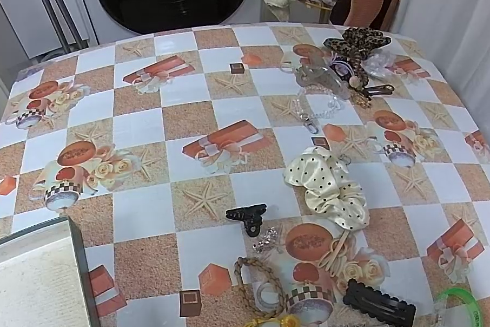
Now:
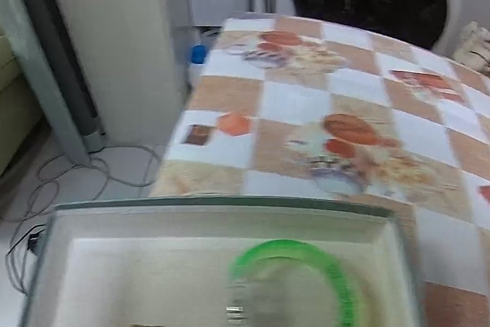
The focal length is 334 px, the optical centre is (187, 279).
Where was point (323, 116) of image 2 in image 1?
[60, 151]
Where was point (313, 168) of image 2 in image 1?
[47, 197]
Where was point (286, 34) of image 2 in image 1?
[48, 84]
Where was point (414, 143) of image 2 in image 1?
[124, 139]
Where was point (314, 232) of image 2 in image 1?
[39, 242]
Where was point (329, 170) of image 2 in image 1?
[56, 194]
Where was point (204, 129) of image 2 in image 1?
out of view
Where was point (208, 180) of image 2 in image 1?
out of view
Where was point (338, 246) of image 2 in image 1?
[55, 244]
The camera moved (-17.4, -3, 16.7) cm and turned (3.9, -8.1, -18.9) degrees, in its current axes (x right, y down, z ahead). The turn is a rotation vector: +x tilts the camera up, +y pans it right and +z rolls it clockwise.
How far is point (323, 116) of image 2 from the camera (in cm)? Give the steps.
Match in image 1: (60, 151)
Lens distortion: too large to triangulate
Depth by eye ≈ 25.4 cm
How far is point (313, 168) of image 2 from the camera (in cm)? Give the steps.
Match in image 1: (47, 197)
Lens distortion: too large to triangulate
Depth by eye ≈ 23.0 cm
